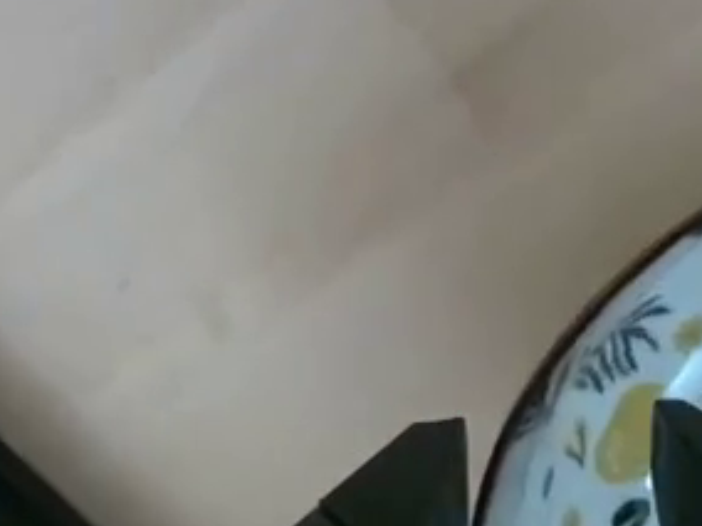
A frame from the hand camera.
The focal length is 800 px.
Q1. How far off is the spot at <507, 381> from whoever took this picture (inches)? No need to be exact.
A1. 6 inches

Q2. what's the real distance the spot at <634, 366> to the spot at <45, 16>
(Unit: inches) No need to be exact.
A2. 4 inches

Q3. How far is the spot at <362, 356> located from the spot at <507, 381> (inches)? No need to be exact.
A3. 1 inch

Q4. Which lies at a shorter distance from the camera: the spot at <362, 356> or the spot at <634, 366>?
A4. the spot at <634, 366>

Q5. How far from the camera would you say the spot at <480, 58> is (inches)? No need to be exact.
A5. 5 inches

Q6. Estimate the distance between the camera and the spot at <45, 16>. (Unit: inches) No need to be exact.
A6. 5 inches

